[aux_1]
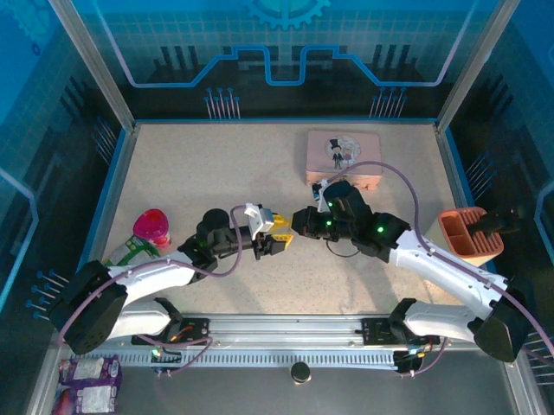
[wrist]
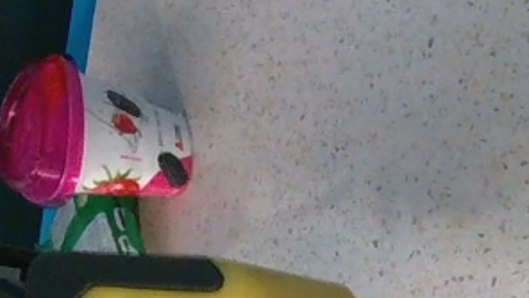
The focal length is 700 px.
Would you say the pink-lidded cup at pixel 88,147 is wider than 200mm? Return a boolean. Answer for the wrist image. False
